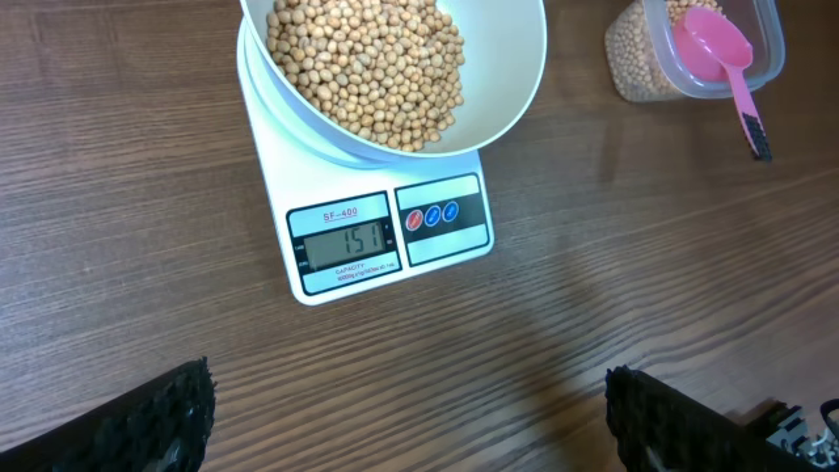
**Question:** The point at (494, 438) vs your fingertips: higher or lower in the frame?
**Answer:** lower

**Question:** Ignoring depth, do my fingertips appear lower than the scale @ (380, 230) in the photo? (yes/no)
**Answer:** yes

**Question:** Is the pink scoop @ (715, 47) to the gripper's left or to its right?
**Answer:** right

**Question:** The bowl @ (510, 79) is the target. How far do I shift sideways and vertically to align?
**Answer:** 5.5 cm right, then 4.4 cm up

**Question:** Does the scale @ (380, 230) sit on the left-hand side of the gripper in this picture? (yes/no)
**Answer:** yes

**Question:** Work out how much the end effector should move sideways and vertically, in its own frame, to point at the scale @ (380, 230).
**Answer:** 2.7 cm left, then 5.0 cm down

